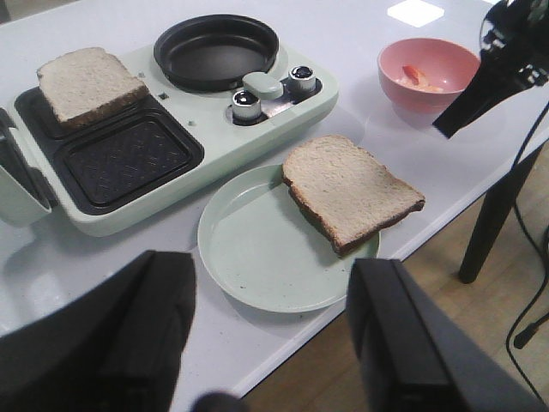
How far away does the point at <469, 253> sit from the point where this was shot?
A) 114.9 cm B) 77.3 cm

A)

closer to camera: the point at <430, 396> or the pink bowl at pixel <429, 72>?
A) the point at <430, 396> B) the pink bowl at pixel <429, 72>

A)

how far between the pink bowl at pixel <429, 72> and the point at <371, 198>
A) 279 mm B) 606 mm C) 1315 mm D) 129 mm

A)

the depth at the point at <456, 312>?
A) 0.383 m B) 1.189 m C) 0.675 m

B)

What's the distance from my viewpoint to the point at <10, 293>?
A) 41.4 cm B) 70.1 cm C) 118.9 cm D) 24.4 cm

A)

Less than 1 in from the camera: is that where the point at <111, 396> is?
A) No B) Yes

A)

